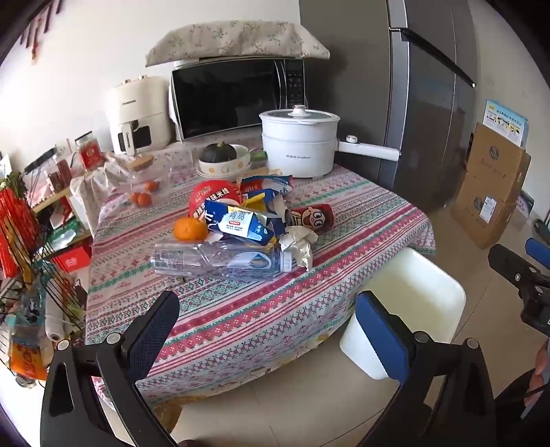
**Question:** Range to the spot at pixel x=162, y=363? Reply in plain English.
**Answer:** Its depth is about 22.4 cm.

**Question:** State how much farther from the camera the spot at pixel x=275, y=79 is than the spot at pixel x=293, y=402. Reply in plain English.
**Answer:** Just about 18.2 cm.

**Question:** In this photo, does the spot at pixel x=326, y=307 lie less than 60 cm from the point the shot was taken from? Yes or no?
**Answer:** Yes

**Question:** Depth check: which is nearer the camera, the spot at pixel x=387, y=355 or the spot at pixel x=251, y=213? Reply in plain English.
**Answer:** The spot at pixel x=387, y=355 is nearer the lens.

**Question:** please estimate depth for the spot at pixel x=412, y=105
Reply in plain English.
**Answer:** Depth: 45.5 cm.

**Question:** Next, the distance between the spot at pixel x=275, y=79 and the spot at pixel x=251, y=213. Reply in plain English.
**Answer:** About 57.7 cm, straight-line.

